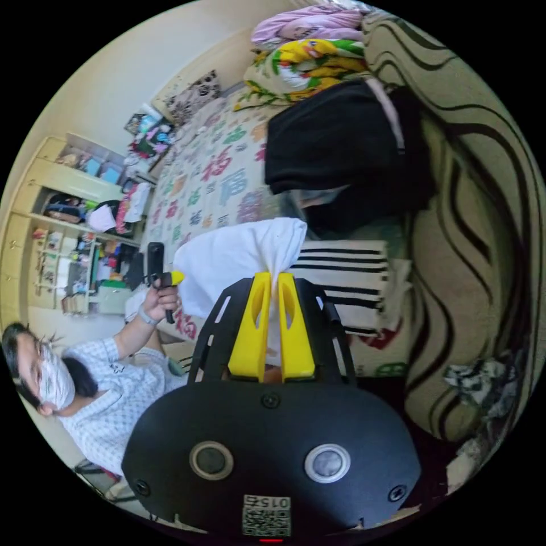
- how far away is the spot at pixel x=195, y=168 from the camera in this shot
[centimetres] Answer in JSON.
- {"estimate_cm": 67.1}
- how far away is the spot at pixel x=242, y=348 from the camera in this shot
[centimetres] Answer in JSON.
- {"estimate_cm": 6.6}
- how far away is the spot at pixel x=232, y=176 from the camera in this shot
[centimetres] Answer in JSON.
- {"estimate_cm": 50.4}
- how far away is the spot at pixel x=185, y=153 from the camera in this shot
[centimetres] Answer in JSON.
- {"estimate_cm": 82.2}
